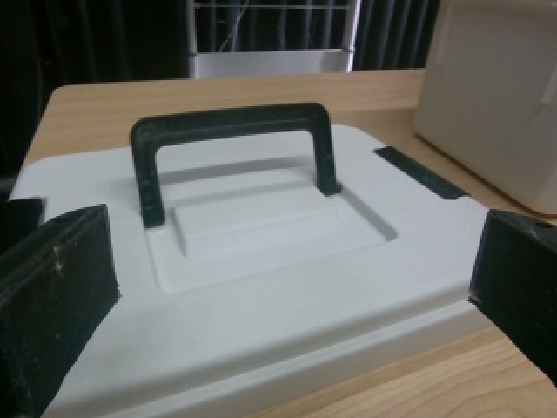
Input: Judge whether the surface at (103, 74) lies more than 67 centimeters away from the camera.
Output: yes
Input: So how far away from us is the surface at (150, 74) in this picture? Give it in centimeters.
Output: Roughly 180.8 centimeters from the viewpoint.
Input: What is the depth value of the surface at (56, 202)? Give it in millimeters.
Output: 185 millimeters, roughly.
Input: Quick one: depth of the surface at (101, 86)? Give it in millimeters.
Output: Estimated at 454 millimeters.
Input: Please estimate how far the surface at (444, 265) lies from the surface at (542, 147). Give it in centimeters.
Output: They're about 13.5 centimeters apart.
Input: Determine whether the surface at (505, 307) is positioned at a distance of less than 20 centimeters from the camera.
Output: yes
